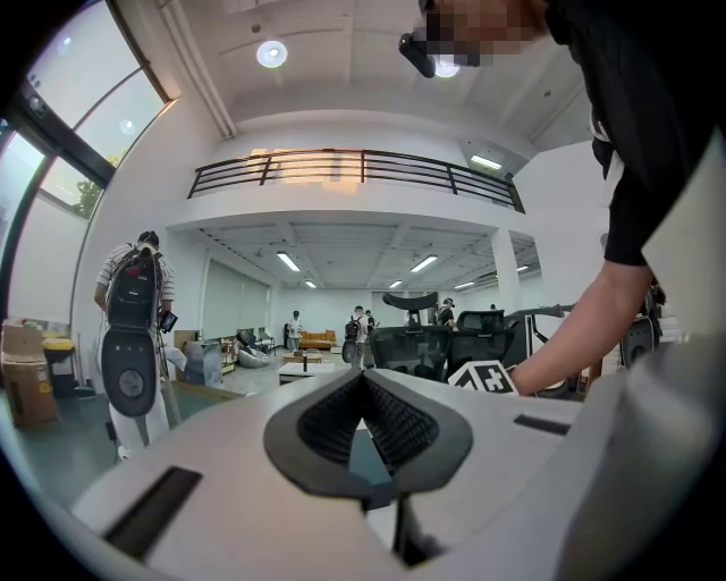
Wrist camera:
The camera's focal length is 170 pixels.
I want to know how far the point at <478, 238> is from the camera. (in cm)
320.2 cm
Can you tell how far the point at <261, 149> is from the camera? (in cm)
242.9 cm
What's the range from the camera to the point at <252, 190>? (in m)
2.006 m
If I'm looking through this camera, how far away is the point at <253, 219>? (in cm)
217.0 cm
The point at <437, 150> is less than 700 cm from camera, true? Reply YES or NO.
YES
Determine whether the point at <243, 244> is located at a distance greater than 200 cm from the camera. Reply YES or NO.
YES
